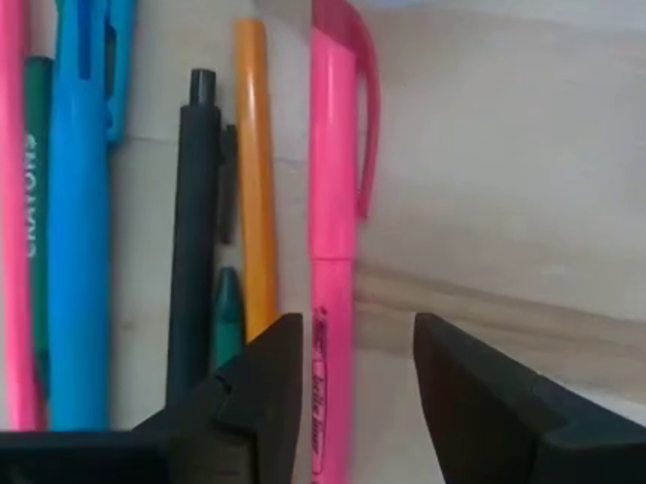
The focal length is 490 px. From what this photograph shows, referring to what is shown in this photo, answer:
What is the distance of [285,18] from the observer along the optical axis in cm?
12.2

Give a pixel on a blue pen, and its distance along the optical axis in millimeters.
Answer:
(80, 201), 116 millimeters

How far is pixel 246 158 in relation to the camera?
4.71 inches

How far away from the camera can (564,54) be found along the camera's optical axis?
11.7 centimetres

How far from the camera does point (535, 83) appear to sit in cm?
11.7

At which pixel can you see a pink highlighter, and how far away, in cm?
(334,188), 11.3 cm

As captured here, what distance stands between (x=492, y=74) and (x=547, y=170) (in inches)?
1.05

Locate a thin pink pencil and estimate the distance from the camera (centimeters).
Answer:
(14, 188), 12.3 centimeters

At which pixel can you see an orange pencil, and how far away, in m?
(255, 173), 0.119 m

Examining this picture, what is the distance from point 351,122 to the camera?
11.4cm

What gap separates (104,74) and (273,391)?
9.2 cm

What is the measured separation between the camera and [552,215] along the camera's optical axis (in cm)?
11.7

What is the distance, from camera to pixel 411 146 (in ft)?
0.393

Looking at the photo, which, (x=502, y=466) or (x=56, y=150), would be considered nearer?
(x=502, y=466)

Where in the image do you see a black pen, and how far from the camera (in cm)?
[194, 231], 11.9 cm

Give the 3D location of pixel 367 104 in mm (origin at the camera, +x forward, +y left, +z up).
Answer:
(120, -11, 34)

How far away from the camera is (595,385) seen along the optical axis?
4.58 inches

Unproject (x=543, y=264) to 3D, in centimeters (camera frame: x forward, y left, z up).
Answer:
(11.7, -5.3, -0.5)

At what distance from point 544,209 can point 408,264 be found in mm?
35

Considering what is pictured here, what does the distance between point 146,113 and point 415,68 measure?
69 millimetres

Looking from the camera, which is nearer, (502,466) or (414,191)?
(502,466)
